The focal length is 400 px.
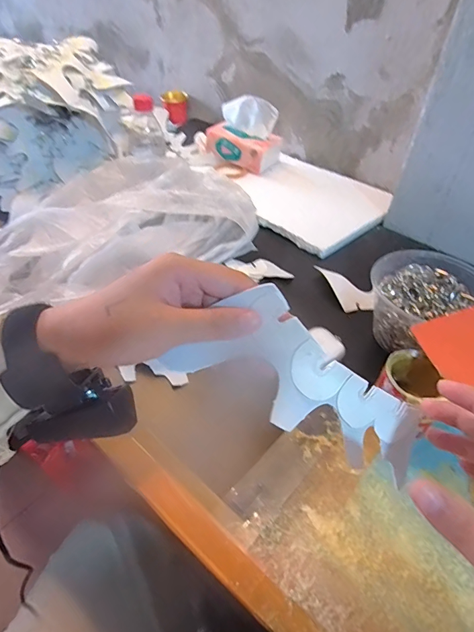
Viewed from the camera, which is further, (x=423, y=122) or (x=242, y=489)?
(x=423, y=122)

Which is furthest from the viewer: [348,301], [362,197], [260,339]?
[362,197]

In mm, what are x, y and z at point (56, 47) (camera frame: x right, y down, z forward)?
(-303, -452, 671)

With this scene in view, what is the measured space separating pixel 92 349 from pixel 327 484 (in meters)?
0.266

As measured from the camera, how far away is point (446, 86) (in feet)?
1.866

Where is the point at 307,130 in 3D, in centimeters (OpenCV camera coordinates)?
(15.4, -40.3, 86.7)

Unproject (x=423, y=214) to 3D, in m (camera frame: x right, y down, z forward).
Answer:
(0.322, -0.176, 0.690)

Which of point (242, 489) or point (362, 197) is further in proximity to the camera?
point (362, 197)

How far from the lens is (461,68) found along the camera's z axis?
0.547 meters

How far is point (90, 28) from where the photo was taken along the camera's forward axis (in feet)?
3.807

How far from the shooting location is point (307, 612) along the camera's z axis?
1.006 ft

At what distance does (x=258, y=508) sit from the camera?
35.8cm

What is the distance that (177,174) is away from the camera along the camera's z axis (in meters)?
0.621

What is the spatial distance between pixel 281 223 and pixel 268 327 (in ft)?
1.603

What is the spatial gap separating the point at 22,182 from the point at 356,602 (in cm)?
74.2

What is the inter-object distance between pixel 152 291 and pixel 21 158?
0.592m

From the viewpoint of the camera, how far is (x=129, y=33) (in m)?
1.065

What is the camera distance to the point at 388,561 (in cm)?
33.2

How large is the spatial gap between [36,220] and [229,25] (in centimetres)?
63.9

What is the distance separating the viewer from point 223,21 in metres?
0.872

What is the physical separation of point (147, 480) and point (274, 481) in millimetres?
119

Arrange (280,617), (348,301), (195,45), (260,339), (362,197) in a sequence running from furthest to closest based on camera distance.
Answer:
(195,45)
(362,197)
(348,301)
(280,617)
(260,339)

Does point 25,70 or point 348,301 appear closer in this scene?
point 348,301
